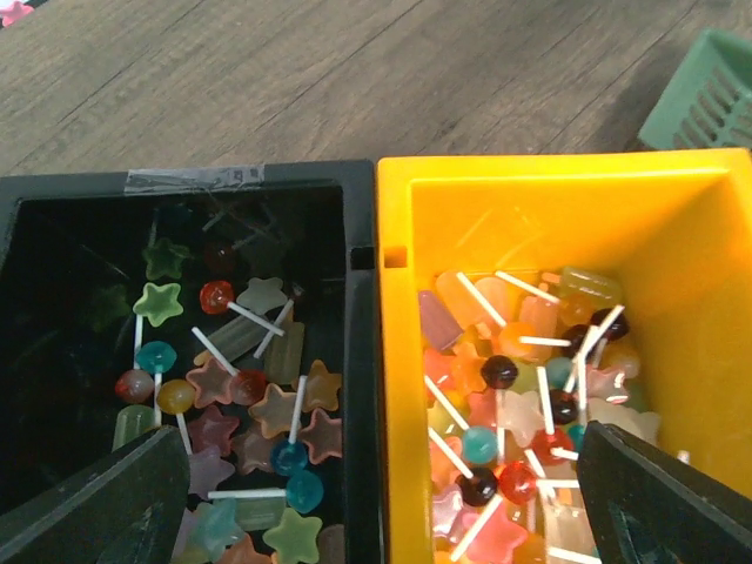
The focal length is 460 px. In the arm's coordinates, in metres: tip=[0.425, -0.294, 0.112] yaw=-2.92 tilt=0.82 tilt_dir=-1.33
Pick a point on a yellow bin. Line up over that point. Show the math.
Yellow bin: at (656, 220)
Where the gripper would land: (385, 456)
Error right in the picture ~ 0.098 m
Error up in the picture ~ 0.078 m
Picture right, in the arm's axes = (cos(yaw), sin(yaw)) = (cos(-2.92), sin(-2.92)) = (-0.976, -0.220)
Picture up, in the arm's axes = (-sin(yaw), cos(yaw)) = (0.220, -0.976)
Move = error right * picture right + error up * picture up = 0.098 * (-0.976, -0.220) + 0.078 * (0.220, -0.976) = (-0.078, -0.098) m
Goal = tip + move = (0.425, -0.294) + (-0.078, -0.098) = (0.347, -0.392) m
Length of the move = sqrt((-0.078)**2 + (-0.098)**2) = 0.125 m
Lined up to begin with (within 0.02 m)? 0.125 >= 0.02, so no
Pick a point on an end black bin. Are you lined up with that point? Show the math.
End black bin: at (74, 229)
Where the gripper would land: (385, 456)
Error right in the picture ~ -0.107 m
Error up in the picture ~ 0.074 m
Picture right, in the arm's axes = (cos(yaw), sin(yaw)) = (cos(-2.92), sin(-2.92)) = (-0.976, -0.220)
Picture up, in the arm's axes = (-sin(yaw), cos(yaw)) = (0.220, -0.976)
Move = error right * picture right + error up * picture up = -0.107 * (-0.976, -0.220) + 0.074 * (0.220, -0.976) = (0.121, -0.049) m
Goal = tip + move = (0.425, -0.294) + (0.121, -0.049) = (0.546, -0.343) m
Length of the move = sqrt(0.121**2 + (-0.049)**2) = 0.131 m
Lined up (within 0.02 m)? 0.131 >= 0.02, so no
